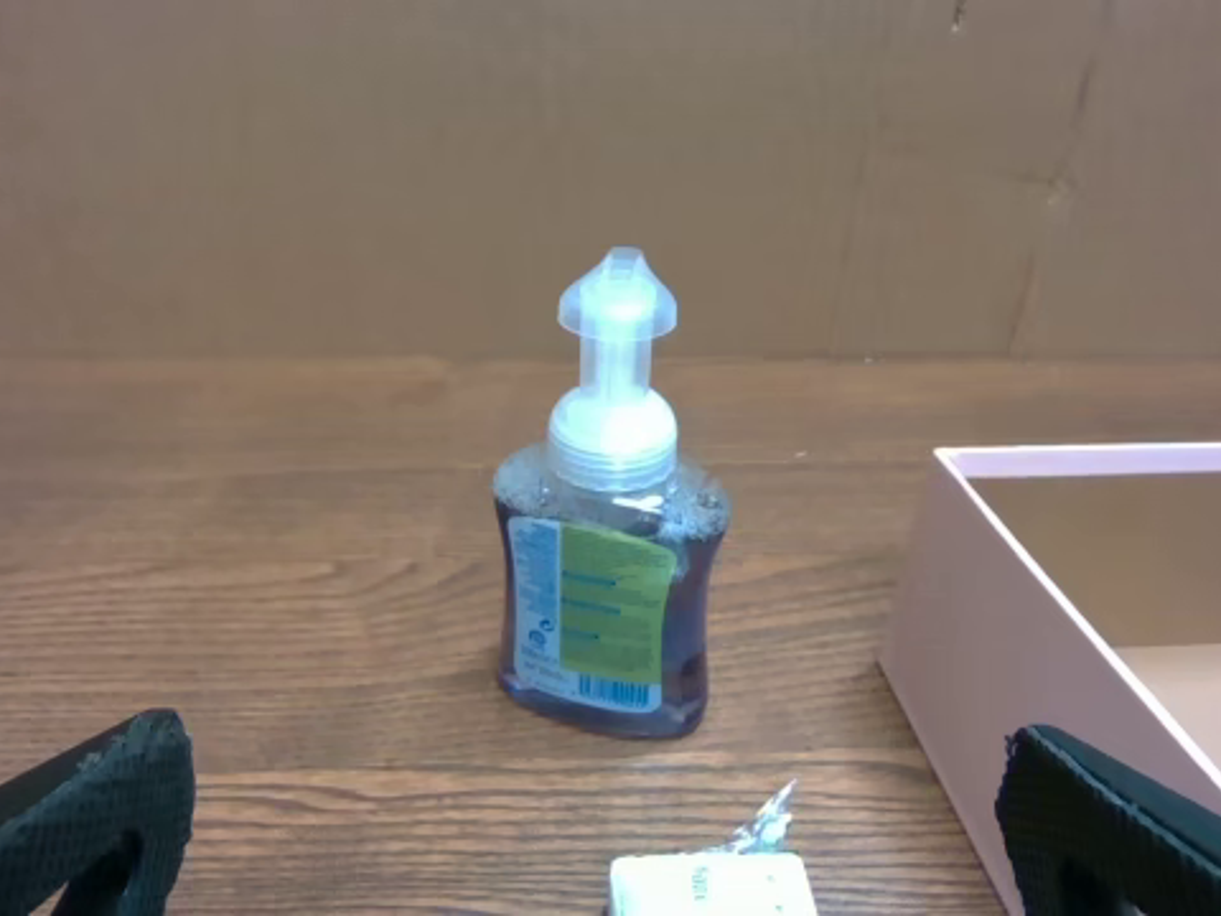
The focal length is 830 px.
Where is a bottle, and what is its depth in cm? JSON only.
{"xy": [614, 510], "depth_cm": 26.1}
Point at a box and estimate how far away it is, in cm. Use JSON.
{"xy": [1156, 599], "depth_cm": 34.4}
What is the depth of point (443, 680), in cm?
33.3
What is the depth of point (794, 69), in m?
0.528
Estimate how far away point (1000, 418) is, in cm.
55.2
